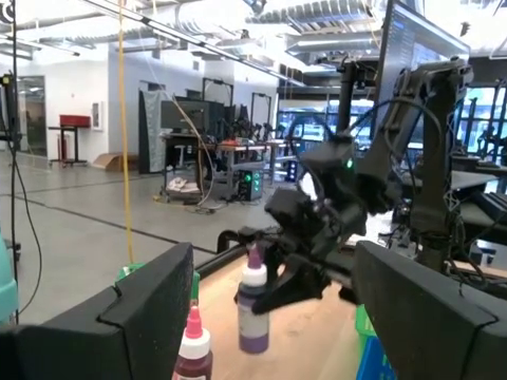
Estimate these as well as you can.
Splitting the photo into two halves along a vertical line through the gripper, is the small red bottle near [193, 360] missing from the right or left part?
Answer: Right
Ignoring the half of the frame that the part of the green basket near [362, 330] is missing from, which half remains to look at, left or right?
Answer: Right
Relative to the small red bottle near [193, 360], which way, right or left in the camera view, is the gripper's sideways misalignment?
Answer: Right
